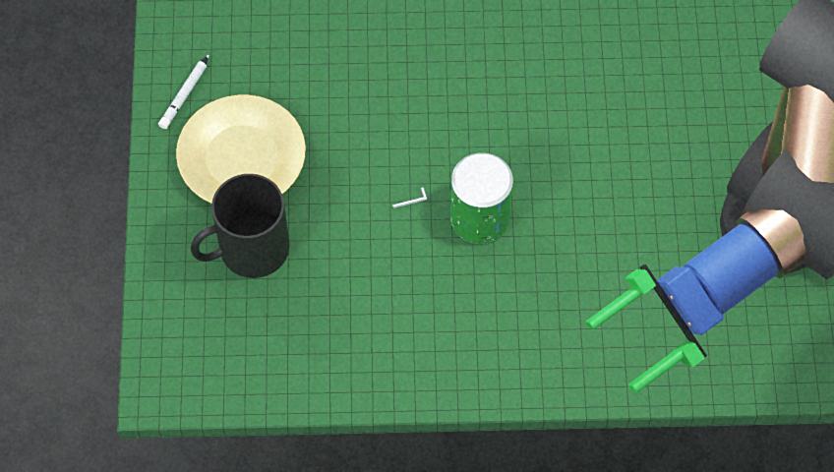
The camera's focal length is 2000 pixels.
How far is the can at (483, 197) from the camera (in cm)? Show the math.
Real span ≈ 7.1 cm
Endpoints: (451, 196), (510, 199)
Span in pixels = sqrt((510 - 451)^2 + (199 - 196)^2) = 59 px
Depth = focal length * real span / span in pixels = 2000 * 7.1 / 59 = 240.7 cm
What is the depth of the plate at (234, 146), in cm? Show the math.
Real span ≈ 16.2 cm
Endpoints: (176, 154), (303, 138)
Span in pixels = sqrt((303 - 176)^2 + (154 - 138)^2) = 128 px
Depth = focal length * real span / span in pixels = 2000 * 16.2 / 128 = 253.1 cm
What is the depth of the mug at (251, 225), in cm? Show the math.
Real span ≈ 9.9 cm
Endpoints: (211, 211), (288, 239)
Span in pixels = sqrt((288 - 211)^2 + (239 - 211)^2) = 82 px
Depth = focal length * real span / span in pixels = 2000 * 9.9 / 82 = 241.5 cm
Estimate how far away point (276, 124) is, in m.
2.557
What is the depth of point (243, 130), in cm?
256.2
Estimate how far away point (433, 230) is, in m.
2.504
